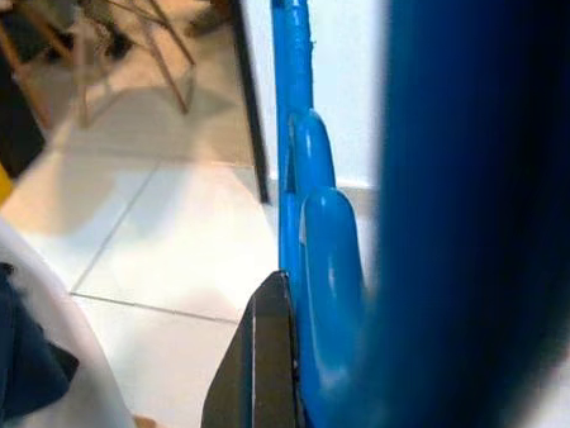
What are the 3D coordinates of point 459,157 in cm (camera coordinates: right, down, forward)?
(2.9, -0.9, 8.6)

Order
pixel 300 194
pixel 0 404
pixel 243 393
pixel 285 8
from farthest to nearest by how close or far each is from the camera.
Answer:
pixel 0 404
pixel 285 8
pixel 300 194
pixel 243 393

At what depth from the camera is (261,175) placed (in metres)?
1.222

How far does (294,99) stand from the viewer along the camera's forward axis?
119mm

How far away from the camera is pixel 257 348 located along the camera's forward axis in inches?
2.97

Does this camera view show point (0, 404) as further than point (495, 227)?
Yes

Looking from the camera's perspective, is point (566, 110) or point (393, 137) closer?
point (393, 137)

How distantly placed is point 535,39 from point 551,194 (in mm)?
53

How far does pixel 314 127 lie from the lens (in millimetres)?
108

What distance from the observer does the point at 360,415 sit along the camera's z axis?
2.49 inches

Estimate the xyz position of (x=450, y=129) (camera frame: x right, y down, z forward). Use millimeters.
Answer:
(28, -14, 86)

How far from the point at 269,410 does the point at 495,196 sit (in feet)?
0.171

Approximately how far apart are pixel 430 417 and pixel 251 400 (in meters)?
0.024

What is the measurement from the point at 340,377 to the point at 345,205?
0.084 feet

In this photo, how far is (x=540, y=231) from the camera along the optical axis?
0.090 metres

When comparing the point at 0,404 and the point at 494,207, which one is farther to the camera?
the point at 0,404

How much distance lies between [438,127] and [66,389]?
37.8cm

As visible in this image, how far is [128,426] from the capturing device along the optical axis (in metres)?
0.477

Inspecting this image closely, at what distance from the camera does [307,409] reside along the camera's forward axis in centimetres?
7.0

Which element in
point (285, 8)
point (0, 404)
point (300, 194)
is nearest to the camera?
point (300, 194)

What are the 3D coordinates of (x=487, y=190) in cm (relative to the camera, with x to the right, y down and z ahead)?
(3.4, -0.4, 8.7)

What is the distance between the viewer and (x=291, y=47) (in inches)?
4.89

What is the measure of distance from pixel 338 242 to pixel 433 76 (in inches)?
1.18
